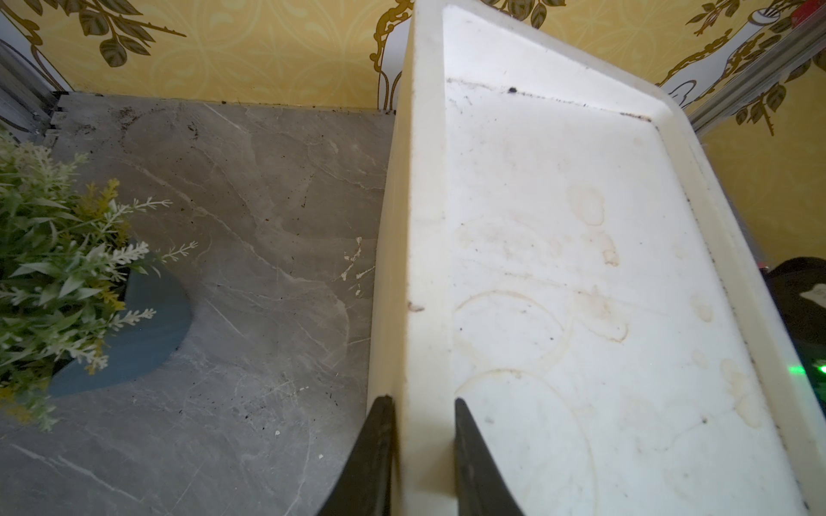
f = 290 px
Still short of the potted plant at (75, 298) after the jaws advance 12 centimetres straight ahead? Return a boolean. False
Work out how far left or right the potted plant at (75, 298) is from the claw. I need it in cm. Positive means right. -19.8
